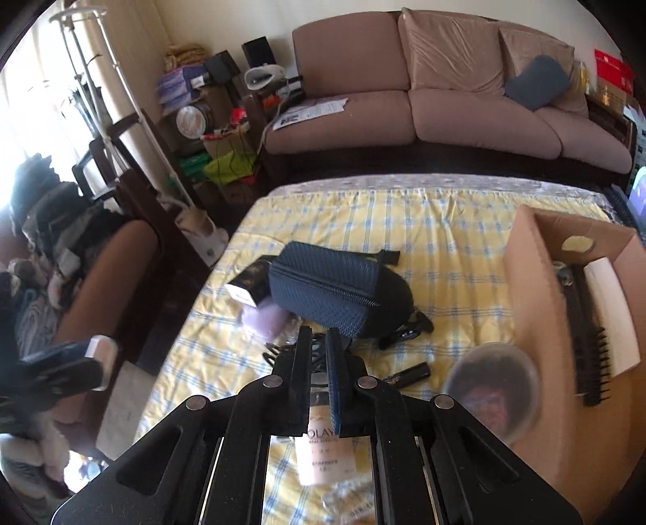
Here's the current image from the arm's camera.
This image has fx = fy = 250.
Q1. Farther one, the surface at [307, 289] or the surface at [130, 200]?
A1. The surface at [130, 200].

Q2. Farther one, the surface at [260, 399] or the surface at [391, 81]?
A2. The surface at [391, 81].

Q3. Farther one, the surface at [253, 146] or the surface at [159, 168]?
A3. The surface at [159, 168].

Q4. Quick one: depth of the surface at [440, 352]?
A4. 8.2 in.

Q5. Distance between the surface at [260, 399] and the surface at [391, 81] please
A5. 55.2 in.

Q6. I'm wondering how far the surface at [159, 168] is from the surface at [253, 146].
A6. 27.8 in.

